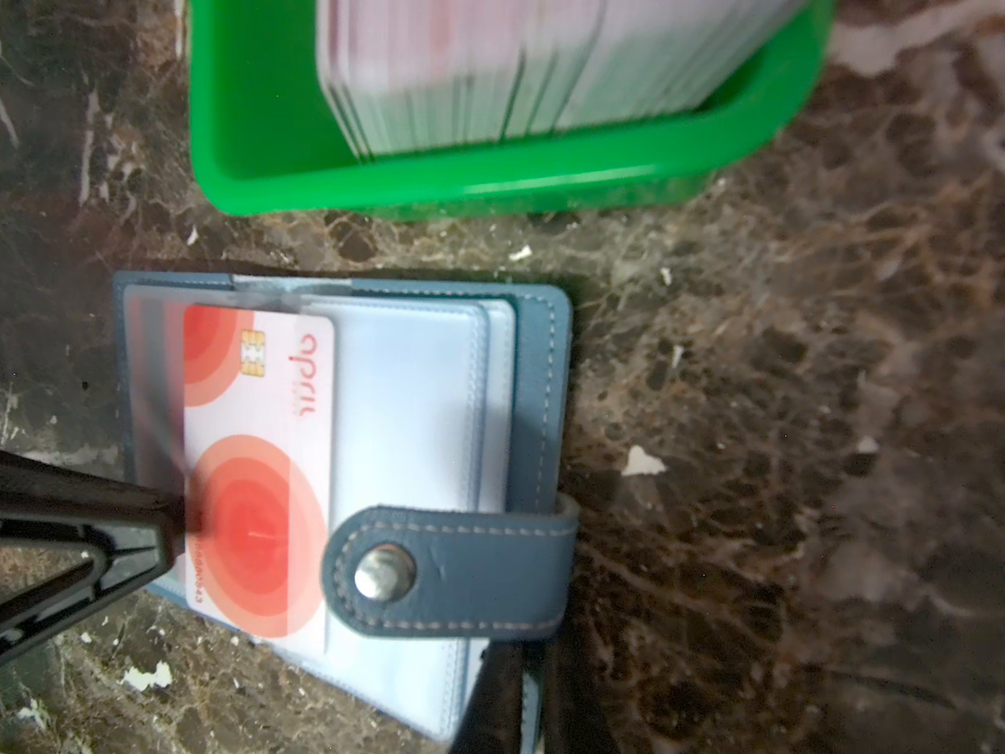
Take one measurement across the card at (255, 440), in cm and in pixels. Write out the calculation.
Real span ≈ 8.4 cm
Edge pixels: (249, 632), (260, 311)
Span in pixels = √((260 - 249)² + (632 - 311)²) = 321 px
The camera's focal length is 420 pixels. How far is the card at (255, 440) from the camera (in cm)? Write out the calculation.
Depth = focal length × real span / span in pixels = 420 × 8.4 / 321 = 11.0 cm
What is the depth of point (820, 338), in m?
0.077
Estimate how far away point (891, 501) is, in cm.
7.4
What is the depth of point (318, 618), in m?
0.109
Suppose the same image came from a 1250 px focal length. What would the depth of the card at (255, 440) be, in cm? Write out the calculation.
Depth = focal length × real span / span in pixels = 1250 × 8.4 / 321 = 32.7 cm
